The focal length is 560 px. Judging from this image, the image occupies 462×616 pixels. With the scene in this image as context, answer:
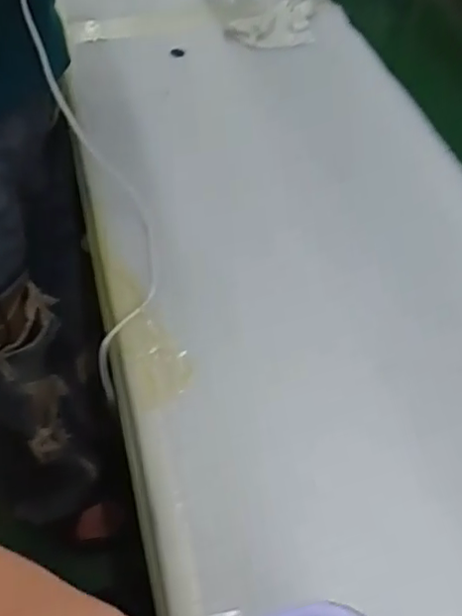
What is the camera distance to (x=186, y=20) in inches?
25.14

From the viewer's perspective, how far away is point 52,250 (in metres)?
0.662

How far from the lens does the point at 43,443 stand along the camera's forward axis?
69.5 centimetres

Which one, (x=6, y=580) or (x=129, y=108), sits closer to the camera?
(x=6, y=580)

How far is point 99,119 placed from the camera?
2.040ft

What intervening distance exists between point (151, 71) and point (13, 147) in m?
0.212

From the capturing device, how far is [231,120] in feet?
2.145

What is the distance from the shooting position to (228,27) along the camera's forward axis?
60.1 cm

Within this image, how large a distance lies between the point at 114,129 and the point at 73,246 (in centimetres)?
15.2

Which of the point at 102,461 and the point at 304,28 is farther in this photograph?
the point at 102,461

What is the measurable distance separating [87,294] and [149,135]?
0.776 feet

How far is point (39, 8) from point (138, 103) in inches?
8.20

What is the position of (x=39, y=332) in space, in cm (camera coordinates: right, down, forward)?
(-21.0, 2.7, 63.0)

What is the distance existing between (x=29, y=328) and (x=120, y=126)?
0.242 m

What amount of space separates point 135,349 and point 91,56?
366 mm

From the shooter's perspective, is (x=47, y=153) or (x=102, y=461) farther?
(x=102, y=461)

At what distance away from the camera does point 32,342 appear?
0.626 metres

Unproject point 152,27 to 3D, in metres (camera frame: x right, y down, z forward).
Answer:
(-0.087, -0.311, 0.627)

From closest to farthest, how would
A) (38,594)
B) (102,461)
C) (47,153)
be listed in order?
(38,594)
(47,153)
(102,461)

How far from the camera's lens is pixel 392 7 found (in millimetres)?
800

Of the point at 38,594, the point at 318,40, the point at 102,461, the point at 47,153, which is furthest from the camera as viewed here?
the point at 102,461

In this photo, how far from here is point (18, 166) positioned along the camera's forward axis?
0.472 metres

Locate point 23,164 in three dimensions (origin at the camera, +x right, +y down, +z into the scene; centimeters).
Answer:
(-17.2, -11.9, 47.6)
